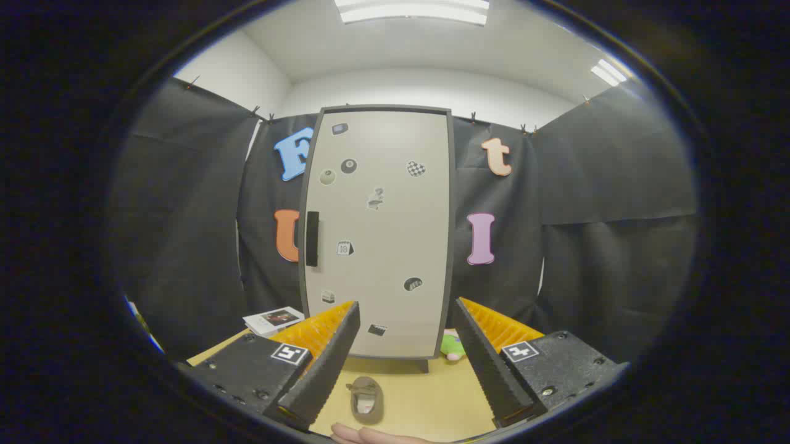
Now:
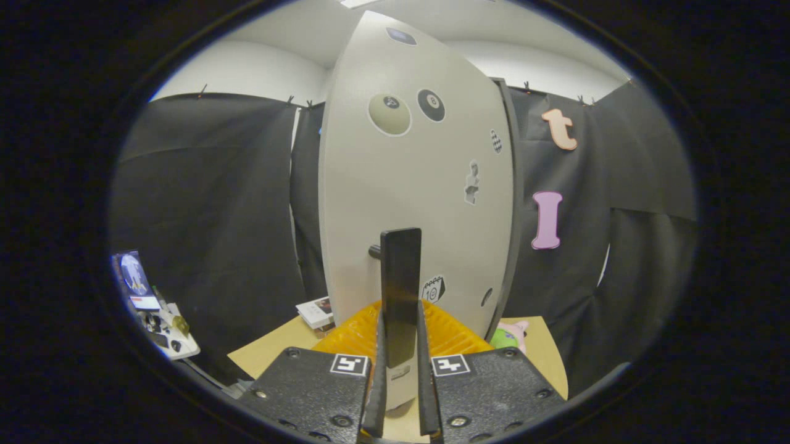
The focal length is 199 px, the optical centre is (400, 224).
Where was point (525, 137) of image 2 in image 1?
[462, 164]
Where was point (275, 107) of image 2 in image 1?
[241, 115]
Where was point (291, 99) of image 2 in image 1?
[256, 109]
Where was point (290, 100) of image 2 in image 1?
[255, 110]
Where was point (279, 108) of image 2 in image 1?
[244, 117]
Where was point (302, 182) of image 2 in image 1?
[254, 192]
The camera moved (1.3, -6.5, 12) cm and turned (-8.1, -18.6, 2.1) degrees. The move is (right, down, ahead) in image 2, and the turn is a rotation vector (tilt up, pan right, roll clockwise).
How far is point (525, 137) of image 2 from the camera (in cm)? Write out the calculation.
In image 1: (462, 164)
Lens distortion: too large to triangulate
Depth ≈ 73.4 cm
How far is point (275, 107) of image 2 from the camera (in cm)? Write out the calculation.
In image 1: (241, 115)
Lens distortion: too large to triangulate
Depth ≈ 83.8 cm
